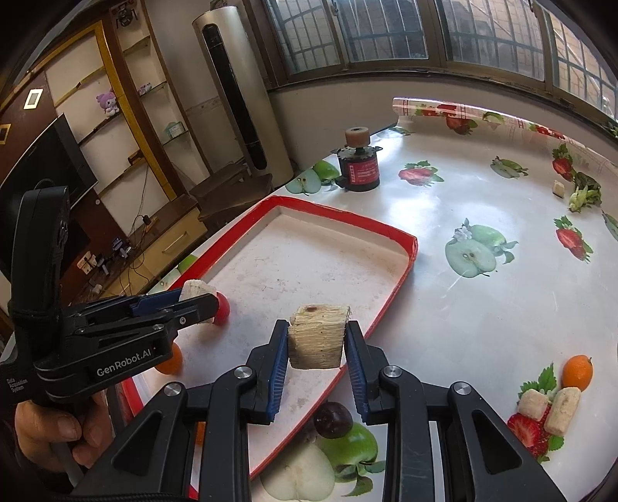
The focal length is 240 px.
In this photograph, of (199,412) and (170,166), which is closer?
(199,412)

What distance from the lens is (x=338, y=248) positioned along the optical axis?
25.7cm

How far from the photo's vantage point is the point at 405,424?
5.1 cm

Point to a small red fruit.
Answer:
(222, 307)

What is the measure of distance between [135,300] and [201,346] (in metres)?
0.084

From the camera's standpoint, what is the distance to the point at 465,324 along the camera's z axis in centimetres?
16.9

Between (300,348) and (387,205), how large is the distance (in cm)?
24.6

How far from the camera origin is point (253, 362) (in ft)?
0.276

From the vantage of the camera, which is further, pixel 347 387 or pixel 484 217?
pixel 484 217

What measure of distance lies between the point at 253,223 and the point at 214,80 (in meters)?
1.782

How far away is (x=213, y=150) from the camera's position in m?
1.748

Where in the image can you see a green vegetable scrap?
(585, 195)

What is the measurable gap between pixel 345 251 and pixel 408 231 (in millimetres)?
80

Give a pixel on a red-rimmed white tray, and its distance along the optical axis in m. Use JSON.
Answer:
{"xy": [410, 247], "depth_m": 0.211}

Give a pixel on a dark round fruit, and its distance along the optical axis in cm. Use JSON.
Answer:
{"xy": [333, 419], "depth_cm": 12.9}

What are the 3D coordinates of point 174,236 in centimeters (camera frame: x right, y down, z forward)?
(-101.2, -20.8, 148.0)

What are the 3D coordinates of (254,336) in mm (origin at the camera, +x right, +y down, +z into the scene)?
(-56, 65, 208)

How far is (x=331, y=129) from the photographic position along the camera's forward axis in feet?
5.154

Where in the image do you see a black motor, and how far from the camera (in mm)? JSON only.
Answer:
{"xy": [361, 170], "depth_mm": 309}

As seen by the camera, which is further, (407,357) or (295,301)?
(295,301)

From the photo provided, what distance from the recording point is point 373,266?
231mm

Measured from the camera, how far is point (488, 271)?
0.635 feet
